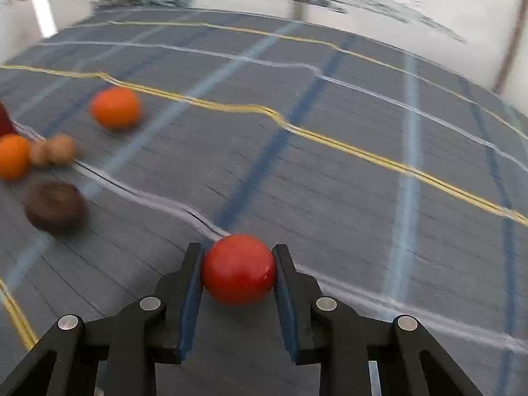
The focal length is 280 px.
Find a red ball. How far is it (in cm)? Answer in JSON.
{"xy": [238, 267], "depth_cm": 10.0}
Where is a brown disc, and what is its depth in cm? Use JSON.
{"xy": [55, 207], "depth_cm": 13.6}
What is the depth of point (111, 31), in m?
0.441
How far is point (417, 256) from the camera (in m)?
0.134
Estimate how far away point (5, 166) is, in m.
0.162
